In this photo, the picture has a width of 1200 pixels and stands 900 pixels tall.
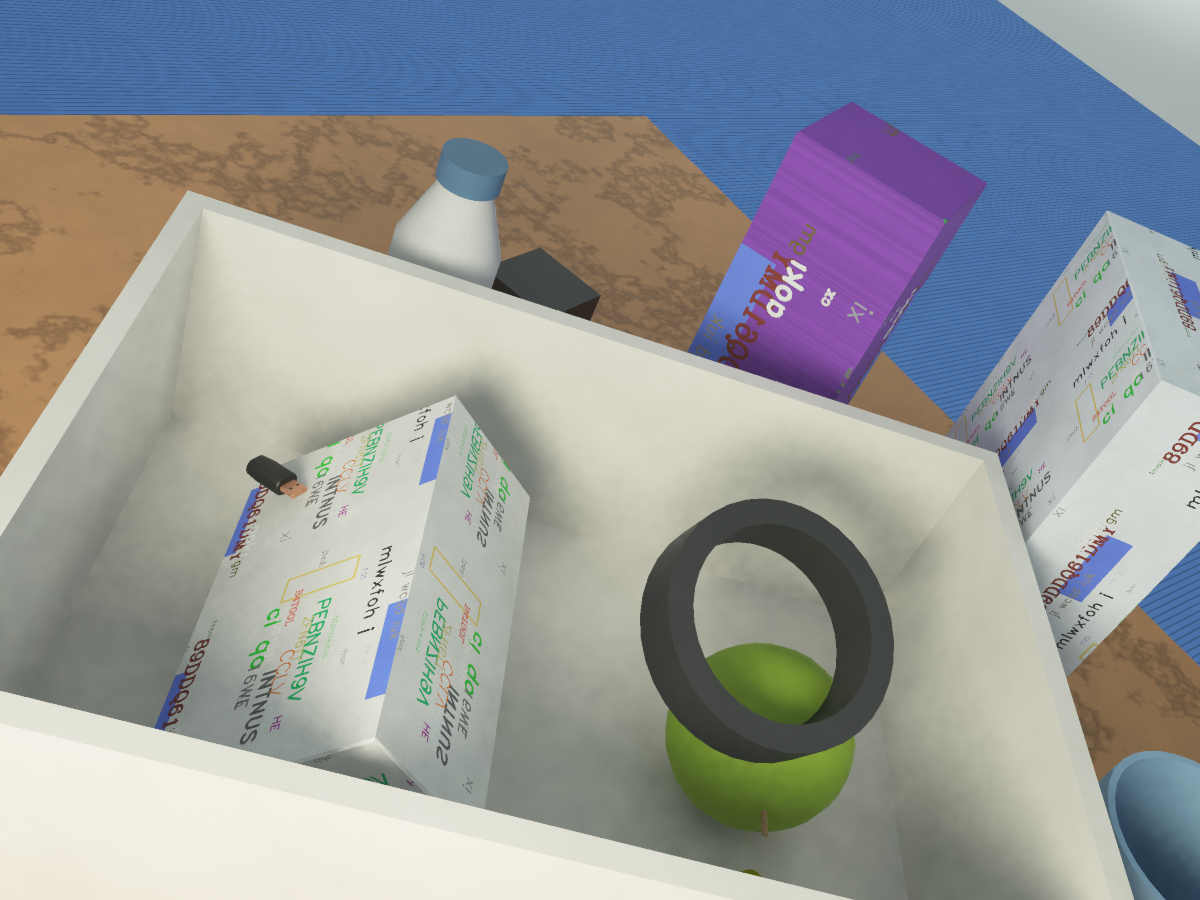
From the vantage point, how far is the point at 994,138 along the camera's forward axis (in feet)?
13.055

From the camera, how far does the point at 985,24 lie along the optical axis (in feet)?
16.230

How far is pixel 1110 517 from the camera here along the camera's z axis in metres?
0.518

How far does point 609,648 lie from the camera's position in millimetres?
555

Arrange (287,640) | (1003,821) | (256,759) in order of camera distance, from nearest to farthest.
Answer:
(256,759), (287,640), (1003,821)

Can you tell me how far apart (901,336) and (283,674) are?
2.541 m

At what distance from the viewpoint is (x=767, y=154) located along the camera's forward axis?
3.265m

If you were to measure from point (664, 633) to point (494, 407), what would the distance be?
165 mm

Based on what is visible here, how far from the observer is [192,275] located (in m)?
0.514

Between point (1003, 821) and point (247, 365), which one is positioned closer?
point (1003, 821)

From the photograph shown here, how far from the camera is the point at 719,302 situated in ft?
2.018

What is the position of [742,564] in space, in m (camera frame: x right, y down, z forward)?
(0.072, 0.058, 0.610)

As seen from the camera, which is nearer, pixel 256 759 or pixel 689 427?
pixel 256 759

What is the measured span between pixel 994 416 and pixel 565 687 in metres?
0.272

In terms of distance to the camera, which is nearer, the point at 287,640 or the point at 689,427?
the point at 287,640

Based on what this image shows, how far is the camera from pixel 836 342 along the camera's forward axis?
1.936ft

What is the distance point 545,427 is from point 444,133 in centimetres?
37.9

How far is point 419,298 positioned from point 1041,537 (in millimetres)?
292

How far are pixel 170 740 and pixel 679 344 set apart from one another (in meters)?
0.496

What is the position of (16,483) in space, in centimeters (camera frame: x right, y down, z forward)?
(-17.6, 1.0, 36.3)

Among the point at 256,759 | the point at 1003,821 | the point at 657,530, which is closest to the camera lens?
the point at 256,759

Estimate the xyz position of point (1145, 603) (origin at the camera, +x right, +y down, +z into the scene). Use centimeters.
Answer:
(105.8, 29.8, 233.8)

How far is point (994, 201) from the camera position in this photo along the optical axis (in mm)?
3578
